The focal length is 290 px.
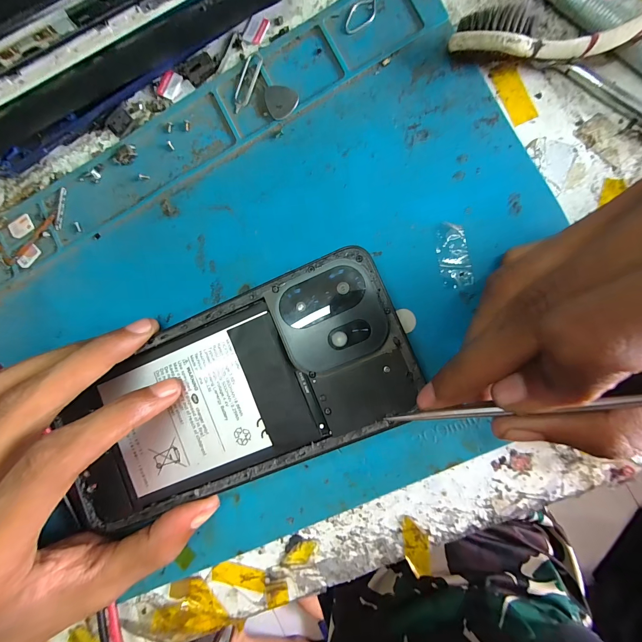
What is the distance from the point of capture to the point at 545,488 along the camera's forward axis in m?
0.118

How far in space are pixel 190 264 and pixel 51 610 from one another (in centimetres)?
14.4

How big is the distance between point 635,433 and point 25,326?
0.788 feet

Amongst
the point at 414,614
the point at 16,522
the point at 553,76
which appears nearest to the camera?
the point at 16,522

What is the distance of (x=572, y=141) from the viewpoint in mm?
119

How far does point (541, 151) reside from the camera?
12.0 cm

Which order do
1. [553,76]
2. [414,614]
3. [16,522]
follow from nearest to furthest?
1. [16,522]
2. [553,76]
3. [414,614]

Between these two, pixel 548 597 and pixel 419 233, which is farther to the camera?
pixel 548 597

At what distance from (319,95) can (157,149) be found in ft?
0.258

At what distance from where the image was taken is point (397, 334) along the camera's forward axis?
117 millimetres

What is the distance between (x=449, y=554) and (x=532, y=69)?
400 millimetres

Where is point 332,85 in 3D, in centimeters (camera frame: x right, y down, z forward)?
(0.5, -10.3, 12.9)

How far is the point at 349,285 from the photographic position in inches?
4.66

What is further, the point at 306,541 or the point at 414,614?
the point at 414,614

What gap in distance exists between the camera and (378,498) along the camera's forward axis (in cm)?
12.7

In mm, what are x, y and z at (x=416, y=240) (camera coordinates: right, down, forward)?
(40, -34, 125)

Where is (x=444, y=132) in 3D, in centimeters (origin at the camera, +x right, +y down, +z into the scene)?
(5.2, -7.9, 12.3)

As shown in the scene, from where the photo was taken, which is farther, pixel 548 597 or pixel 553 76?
pixel 548 597

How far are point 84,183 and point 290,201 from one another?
0.104m

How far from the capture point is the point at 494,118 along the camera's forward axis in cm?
12.1

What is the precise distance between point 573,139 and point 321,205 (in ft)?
0.343

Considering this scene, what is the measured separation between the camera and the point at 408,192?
125 millimetres

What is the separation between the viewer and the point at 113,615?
136 mm
